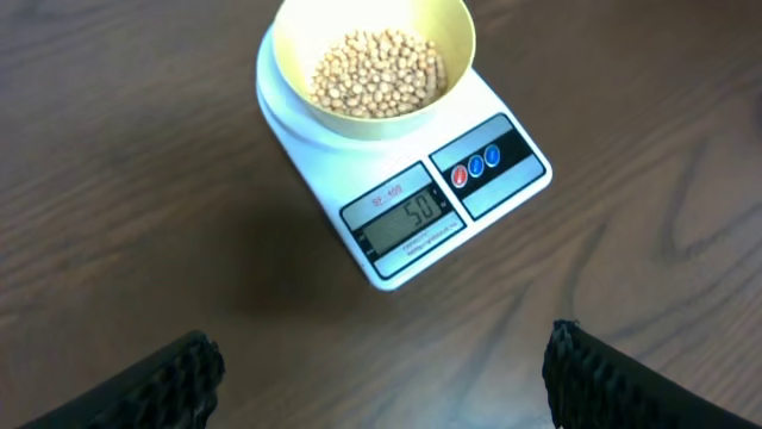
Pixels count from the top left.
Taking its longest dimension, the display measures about 51 mm.
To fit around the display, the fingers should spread 20 mm.
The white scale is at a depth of 263 mm.
